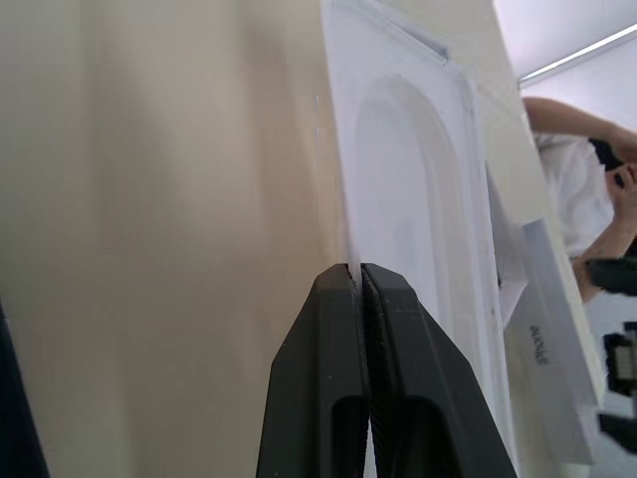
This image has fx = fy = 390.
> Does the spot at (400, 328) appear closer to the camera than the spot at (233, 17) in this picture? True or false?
true
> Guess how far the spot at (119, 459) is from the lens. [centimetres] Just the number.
9.0
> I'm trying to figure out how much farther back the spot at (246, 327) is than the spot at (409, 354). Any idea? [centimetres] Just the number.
6.0
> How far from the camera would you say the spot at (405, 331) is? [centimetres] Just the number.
6.8
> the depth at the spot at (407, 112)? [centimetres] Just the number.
16.2
